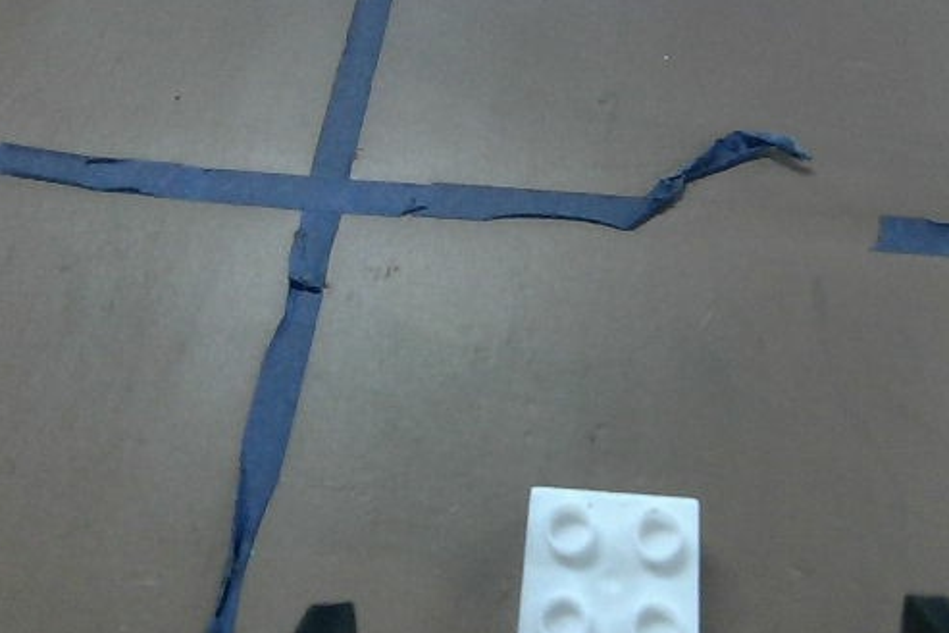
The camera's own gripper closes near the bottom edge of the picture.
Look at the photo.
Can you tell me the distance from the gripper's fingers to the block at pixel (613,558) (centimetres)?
1.2

